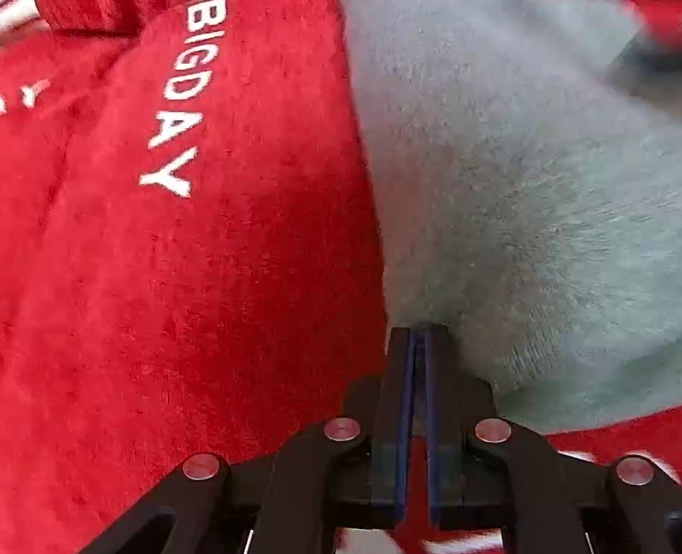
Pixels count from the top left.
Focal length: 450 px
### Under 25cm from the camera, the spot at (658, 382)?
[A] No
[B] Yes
[B]

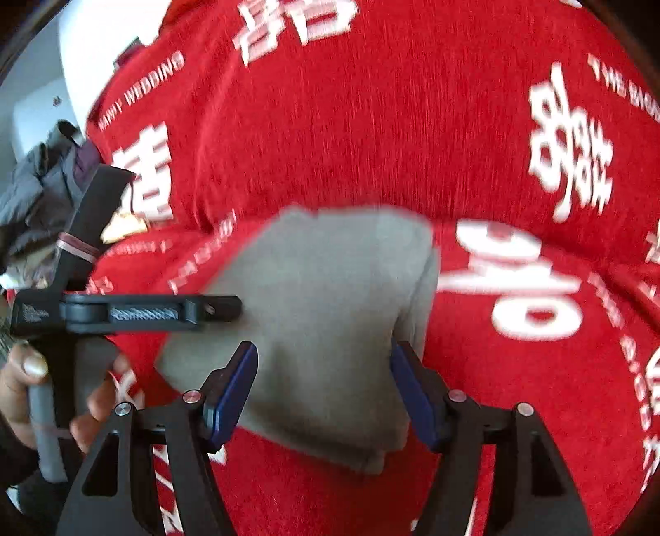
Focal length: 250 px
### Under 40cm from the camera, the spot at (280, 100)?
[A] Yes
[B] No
[A]

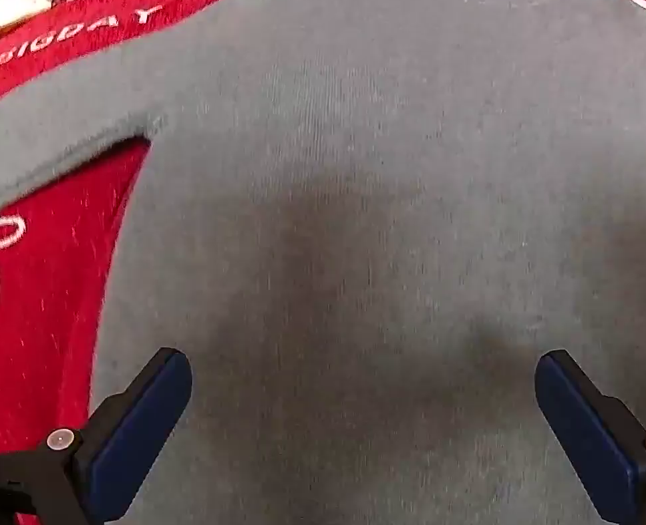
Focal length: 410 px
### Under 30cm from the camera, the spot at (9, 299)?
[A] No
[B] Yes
[B]

